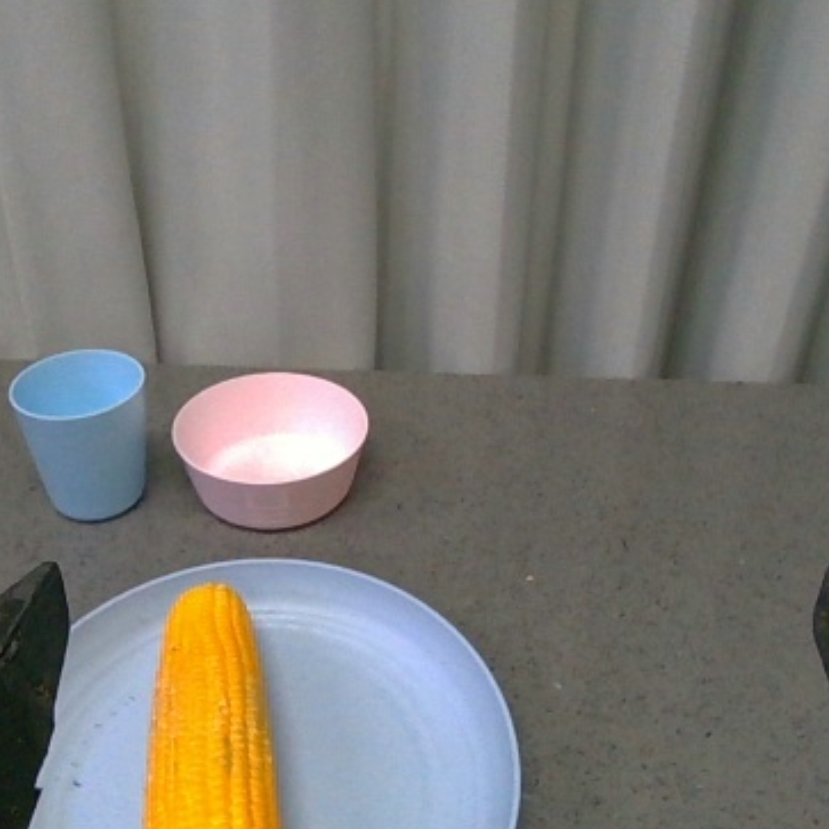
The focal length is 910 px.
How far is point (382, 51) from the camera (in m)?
0.61
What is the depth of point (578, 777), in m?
0.40
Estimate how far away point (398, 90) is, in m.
0.62
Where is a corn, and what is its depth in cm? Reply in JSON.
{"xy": [213, 816], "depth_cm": 32.9}
